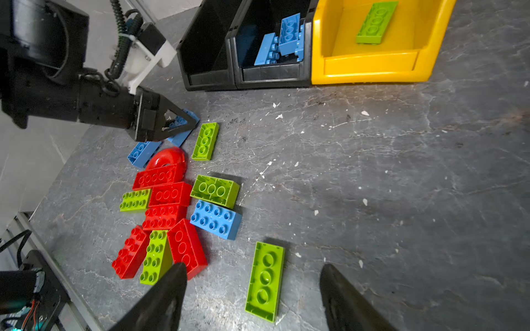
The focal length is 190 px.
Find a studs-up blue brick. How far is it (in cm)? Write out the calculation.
Location: (218, 219)
Edges: (211, 232), (221, 207)
Size in pixels = √((221 - 211)² + (232 - 207)²) = 27 px
Actual size ≈ 3.2 cm
Depth = focal length × actual size / size in pixels = 190 × 3.2 / 27 = 22.5 cm
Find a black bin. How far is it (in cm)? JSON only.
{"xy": [262, 14], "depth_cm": 32.0}
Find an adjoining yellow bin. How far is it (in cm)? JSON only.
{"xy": [400, 60], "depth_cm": 19.5}
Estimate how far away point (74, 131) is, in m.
0.60
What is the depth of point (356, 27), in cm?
28.1
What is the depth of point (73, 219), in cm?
40.2
